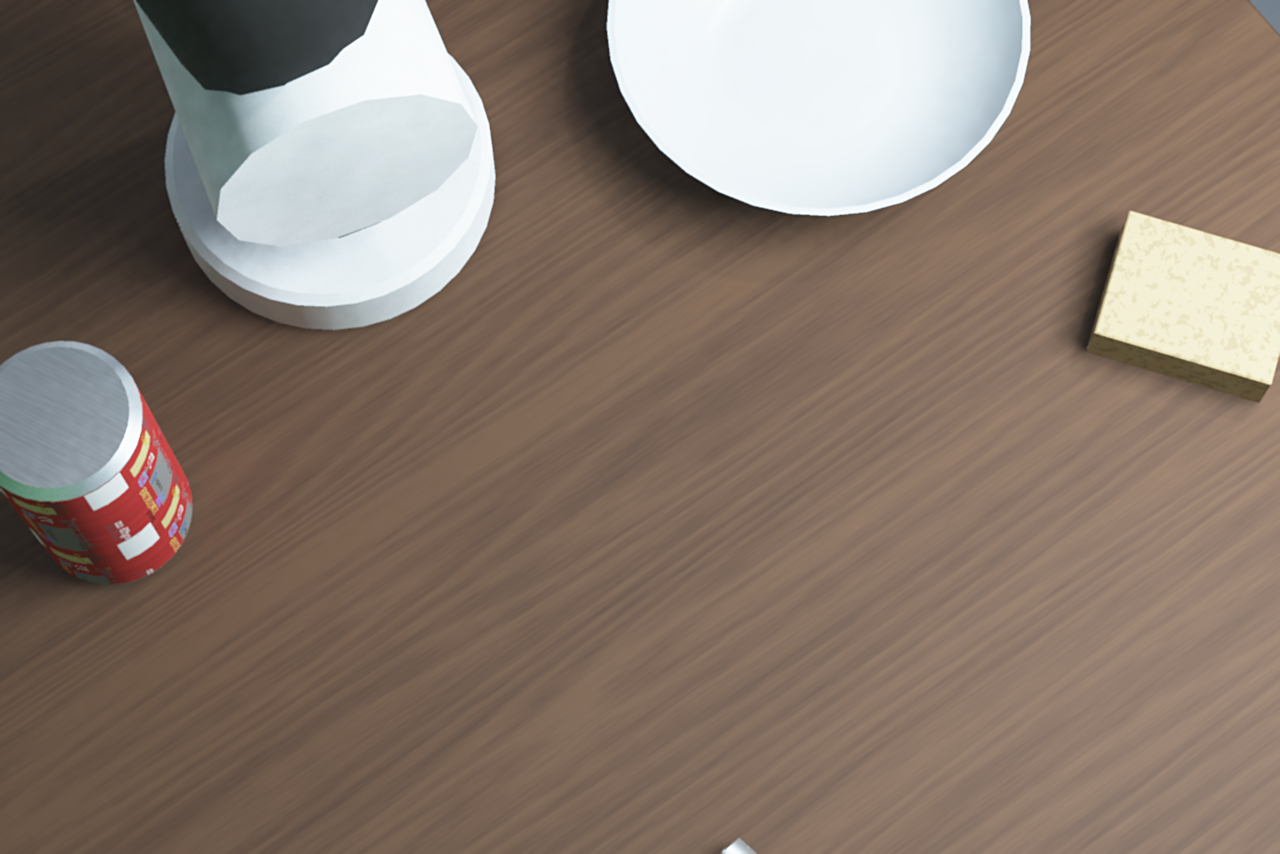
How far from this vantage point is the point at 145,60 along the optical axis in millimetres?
1171

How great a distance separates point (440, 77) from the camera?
3.252ft

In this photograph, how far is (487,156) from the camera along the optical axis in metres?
1.117

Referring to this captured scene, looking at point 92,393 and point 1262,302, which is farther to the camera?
point 1262,302

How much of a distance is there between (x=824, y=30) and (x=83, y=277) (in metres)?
0.354

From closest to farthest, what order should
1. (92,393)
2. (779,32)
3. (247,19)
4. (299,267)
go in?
1. (247,19)
2. (92,393)
3. (299,267)
4. (779,32)

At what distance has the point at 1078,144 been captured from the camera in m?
1.153

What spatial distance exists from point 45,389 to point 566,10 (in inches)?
12.89

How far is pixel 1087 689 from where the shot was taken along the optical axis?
1.068 meters

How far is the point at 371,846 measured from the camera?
1047 mm

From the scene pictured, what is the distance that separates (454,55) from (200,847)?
377 millimetres

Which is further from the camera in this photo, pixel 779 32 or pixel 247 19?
pixel 779 32

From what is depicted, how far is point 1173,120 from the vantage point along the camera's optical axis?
3.796 feet

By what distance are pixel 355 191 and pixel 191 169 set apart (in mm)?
120

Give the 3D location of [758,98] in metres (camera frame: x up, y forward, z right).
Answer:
(0.149, 1.158, 0.054)

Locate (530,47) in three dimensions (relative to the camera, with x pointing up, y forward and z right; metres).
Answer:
(0.175, 1.172, -0.050)

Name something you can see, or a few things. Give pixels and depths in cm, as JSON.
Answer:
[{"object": "box", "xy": [1191, 307], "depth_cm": 110.0}]

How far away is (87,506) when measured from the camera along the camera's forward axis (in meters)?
0.987
